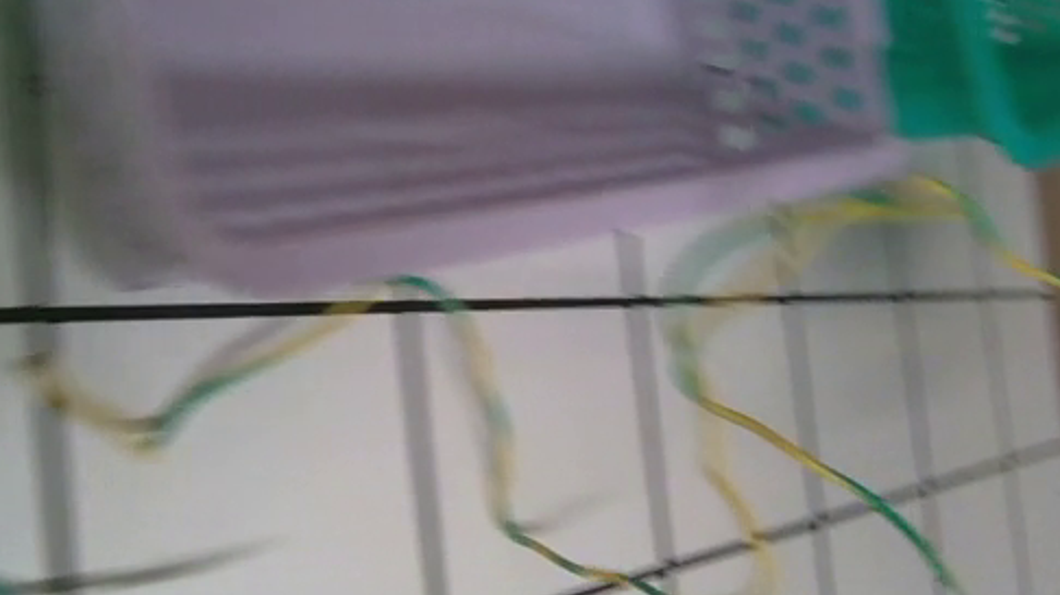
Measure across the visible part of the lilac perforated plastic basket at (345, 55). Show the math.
True span ≈ 25.4 cm
Edges: (49, 63), (880, 63)
Apparent span = 880 - 49 = 831 px
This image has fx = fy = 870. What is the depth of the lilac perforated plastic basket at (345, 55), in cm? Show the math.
Distance = focal length * true span / apparent span = 870 * 25.4 / 831 = 26.6 cm
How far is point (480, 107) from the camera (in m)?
0.28
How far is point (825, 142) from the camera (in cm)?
30.5
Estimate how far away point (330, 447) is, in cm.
24.2
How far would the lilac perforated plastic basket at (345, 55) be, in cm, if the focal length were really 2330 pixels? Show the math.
Distance = focal length * true span / apparent span = 2330 * 25.4 / 831 = 71.2 cm
